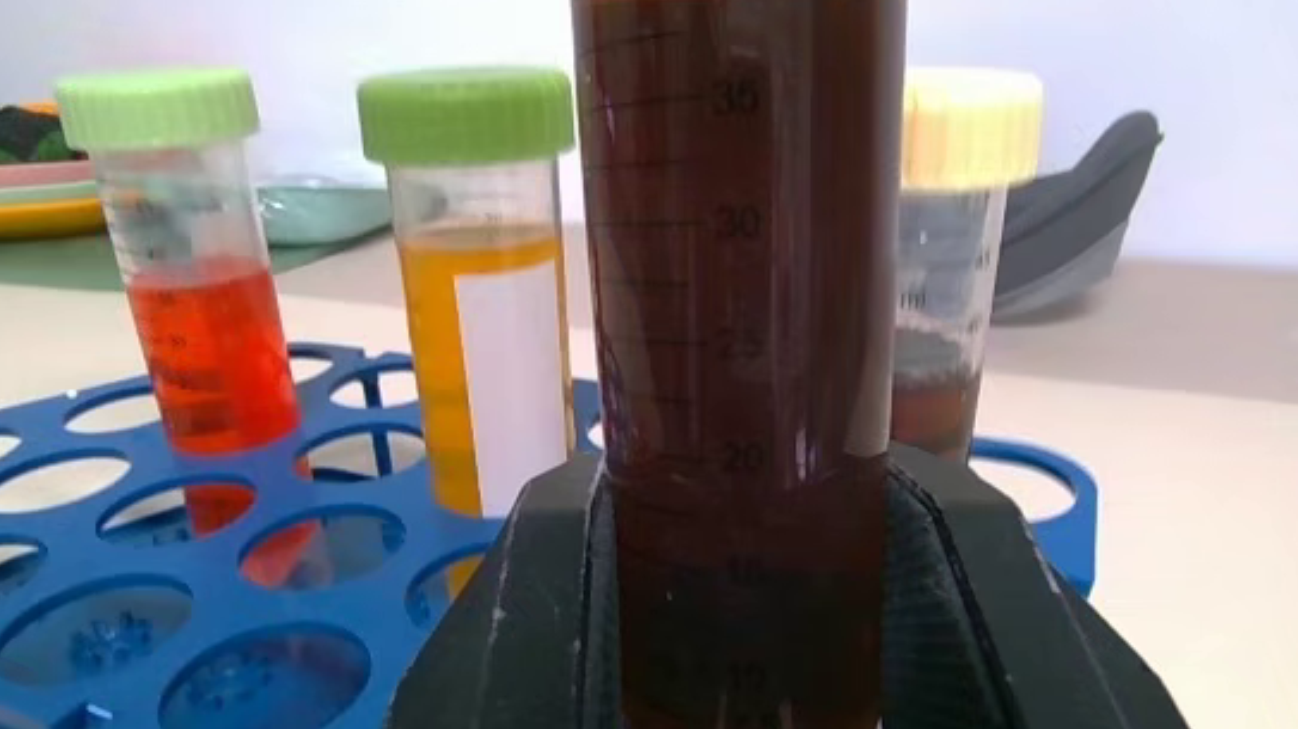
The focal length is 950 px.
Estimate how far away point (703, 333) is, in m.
0.075
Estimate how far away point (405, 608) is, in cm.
14.6
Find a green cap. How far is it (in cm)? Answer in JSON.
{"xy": [429, 118], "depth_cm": 14.8}
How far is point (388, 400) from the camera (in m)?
0.246
